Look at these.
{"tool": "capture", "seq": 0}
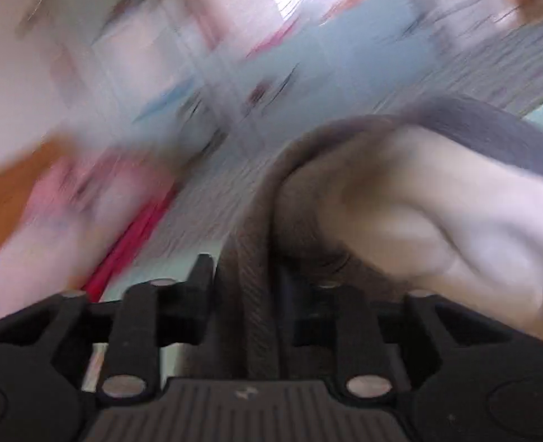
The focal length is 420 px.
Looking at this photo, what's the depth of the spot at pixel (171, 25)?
2.24m
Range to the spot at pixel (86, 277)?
1.16m
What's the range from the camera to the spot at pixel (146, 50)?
2.32m
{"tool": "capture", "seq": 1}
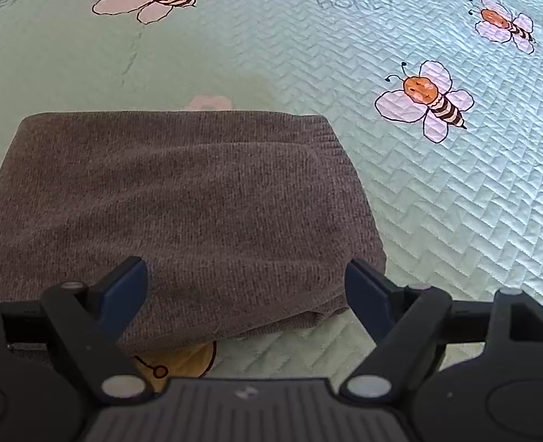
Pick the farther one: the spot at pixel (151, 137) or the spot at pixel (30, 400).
the spot at pixel (151, 137)
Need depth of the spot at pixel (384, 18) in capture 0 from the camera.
2.12m
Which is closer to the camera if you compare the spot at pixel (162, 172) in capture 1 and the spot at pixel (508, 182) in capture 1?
the spot at pixel (162, 172) in capture 1
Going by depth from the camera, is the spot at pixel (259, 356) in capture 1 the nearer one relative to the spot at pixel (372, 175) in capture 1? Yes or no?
yes
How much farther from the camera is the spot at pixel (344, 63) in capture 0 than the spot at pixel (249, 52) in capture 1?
1.83m
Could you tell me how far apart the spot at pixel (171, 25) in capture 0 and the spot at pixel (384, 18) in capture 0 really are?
1.26m
